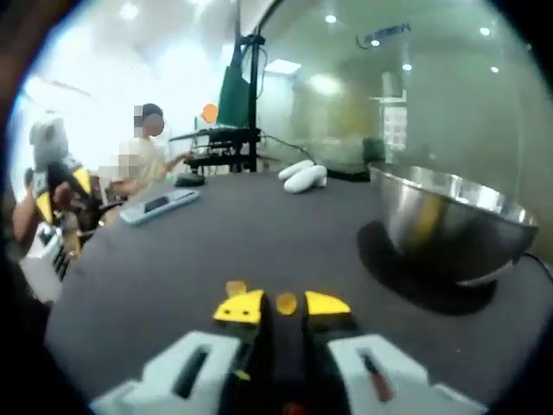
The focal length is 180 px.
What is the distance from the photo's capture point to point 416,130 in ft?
1.20

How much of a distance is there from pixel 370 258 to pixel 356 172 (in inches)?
16.85

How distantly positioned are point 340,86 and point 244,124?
0.46m

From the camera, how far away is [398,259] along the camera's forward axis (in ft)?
0.52

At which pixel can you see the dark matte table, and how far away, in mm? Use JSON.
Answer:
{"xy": [216, 251], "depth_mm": 178}

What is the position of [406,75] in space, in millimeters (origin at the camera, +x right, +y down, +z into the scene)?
(350, -381, 323)

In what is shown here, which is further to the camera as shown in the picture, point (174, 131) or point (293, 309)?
point (174, 131)

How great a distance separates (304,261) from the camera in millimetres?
168

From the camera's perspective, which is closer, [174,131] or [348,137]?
[348,137]

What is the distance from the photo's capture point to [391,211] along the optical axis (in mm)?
117

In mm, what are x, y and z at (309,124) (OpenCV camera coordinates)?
(130, -433, 853)

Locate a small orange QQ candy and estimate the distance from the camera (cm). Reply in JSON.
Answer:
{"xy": [286, 303], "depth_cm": 11.7}

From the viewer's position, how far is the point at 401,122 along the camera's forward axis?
0.41 m

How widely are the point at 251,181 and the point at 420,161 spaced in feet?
1.57

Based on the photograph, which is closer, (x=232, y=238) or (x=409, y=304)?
(x=409, y=304)

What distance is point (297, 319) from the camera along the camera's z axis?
0.346ft

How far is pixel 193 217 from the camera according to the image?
0.26 m

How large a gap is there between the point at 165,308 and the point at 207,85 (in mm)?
4346

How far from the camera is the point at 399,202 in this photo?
102 mm
